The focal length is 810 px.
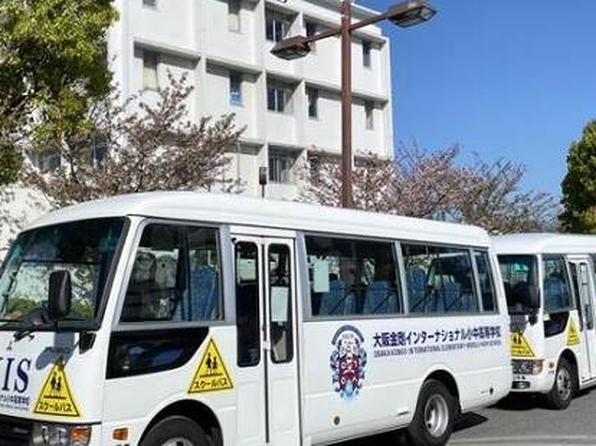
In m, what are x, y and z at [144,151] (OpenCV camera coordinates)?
(-3.47, -1.61, 18.20)

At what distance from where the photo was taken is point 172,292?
21.0ft

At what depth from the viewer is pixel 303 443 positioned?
7298 mm

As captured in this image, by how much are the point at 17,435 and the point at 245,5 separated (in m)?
30.6

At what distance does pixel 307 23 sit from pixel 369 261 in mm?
31340

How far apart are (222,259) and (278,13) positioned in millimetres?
31441

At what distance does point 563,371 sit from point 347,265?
15.9 feet

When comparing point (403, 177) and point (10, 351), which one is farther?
point (403, 177)

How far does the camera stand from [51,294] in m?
5.71

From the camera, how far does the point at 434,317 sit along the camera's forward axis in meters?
8.94

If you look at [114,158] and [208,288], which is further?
[114,158]

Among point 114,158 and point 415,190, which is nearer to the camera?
point 114,158

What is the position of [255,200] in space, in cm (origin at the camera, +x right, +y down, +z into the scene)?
(-38, -20, 729)

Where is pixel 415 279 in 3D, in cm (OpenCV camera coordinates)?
(128, 62, 883)

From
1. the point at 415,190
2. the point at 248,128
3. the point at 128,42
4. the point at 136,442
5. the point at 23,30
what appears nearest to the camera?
the point at 136,442

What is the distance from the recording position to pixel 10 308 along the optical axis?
6644 mm

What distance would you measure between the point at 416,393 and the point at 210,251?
317 cm

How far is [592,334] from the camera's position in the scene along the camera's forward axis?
12.0 meters

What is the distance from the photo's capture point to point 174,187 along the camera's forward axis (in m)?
18.2

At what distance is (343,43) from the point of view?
44.4 feet

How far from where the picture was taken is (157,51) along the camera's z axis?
1205 inches

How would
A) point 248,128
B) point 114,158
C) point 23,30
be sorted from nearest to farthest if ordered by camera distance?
point 23,30, point 114,158, point 248,128

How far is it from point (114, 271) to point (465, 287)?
489 cm
